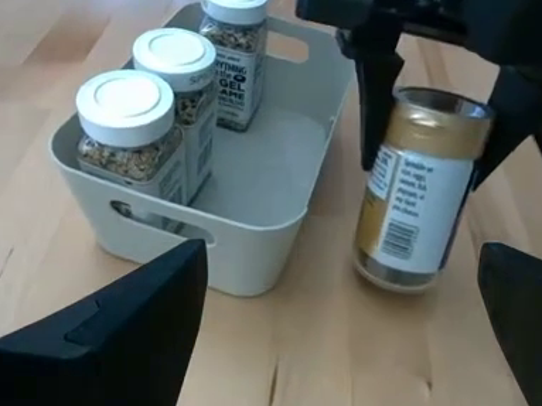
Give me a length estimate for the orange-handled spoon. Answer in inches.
Orange-handled spoon not found.
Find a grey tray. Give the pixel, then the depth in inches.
(x=273, y=229), 8.6 inches
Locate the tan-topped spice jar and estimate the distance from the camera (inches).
(x=413, y=193), 9.3 inches
